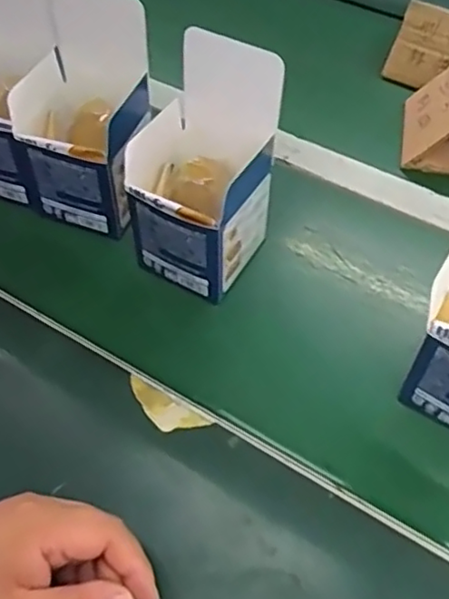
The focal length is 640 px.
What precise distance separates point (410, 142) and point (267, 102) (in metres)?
0.234

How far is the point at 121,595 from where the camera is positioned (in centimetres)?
35.3

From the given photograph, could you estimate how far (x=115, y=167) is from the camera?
1.648ft

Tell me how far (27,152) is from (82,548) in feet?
0.981

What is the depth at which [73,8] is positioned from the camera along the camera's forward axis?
1.629 ft

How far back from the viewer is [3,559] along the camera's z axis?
33.5 centimetres

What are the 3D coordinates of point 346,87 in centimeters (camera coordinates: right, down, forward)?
(20.9, -36.1, 105.7)

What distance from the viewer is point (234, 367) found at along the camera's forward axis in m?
0.525

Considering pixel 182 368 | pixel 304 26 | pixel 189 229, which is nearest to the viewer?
pixel 189 229

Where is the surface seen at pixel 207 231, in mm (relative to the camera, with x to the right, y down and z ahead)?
(-12, -49, 455)

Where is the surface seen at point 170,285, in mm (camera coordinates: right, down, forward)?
(-44, -12, 532)

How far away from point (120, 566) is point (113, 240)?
0.930 feet

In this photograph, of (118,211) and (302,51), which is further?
(302,51)

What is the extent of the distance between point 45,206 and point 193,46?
0.662ft

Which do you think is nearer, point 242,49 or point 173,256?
point 242,49

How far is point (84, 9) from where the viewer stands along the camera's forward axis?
1.629 feet

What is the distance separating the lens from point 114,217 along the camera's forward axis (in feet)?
1.795

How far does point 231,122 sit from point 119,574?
31.1cm

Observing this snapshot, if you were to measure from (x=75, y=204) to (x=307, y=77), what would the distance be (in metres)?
0.643

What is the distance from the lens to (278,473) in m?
0.444

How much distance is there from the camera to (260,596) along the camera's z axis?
40.5 cm

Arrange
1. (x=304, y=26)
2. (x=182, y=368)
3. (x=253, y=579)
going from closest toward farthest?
(x=253, y=579) → (x=182, y=368) → (x=304, y=26)

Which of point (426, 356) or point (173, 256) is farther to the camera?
point (173, 256)
